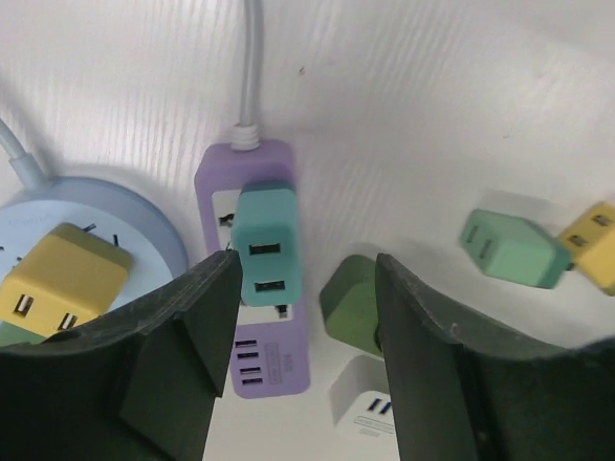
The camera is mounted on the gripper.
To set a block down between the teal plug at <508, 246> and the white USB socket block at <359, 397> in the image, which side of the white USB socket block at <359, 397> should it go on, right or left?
right
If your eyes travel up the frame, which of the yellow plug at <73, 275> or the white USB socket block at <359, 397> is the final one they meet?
the yellow plug
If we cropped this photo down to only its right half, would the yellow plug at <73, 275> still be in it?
no
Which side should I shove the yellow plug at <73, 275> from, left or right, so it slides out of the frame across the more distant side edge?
left
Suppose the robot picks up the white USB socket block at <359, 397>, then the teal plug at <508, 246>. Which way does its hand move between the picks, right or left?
right
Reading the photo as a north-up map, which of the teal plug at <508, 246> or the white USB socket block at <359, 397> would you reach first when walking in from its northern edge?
the teal plug
